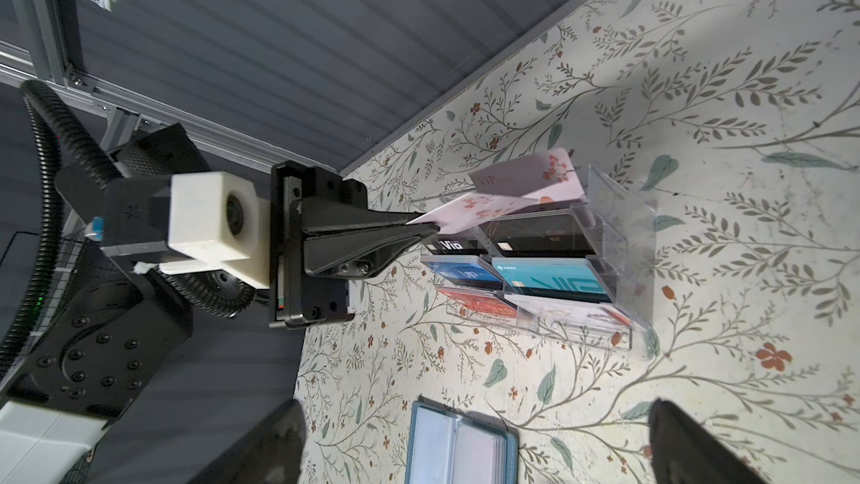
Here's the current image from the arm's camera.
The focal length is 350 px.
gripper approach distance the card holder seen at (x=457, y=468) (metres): 0.14
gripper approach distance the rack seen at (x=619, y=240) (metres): 0.13
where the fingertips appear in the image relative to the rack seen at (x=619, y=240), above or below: below
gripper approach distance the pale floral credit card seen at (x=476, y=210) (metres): 0.14
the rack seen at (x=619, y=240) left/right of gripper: right
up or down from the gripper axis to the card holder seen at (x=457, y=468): down
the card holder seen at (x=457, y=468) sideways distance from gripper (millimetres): left by 19
